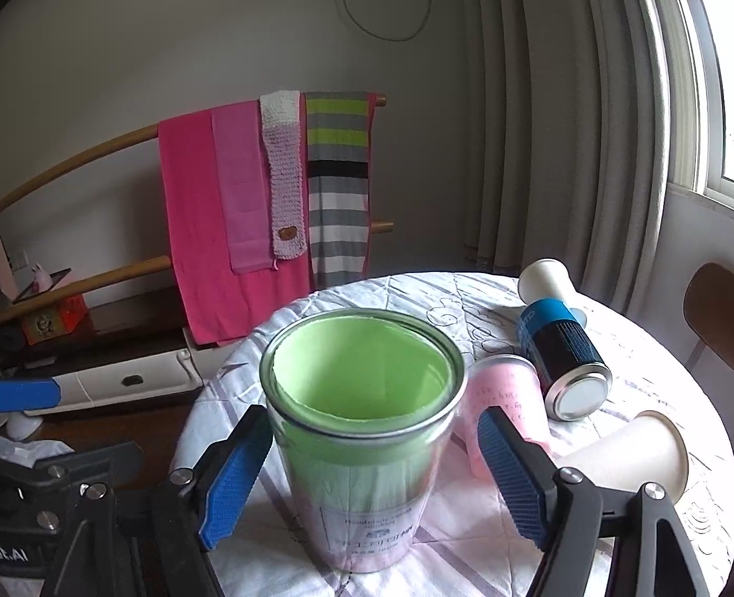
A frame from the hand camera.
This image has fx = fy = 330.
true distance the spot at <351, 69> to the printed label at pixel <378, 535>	145.9 cm
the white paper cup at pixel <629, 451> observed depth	12.1 cm
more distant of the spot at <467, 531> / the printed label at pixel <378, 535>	the spot at <467, 531>
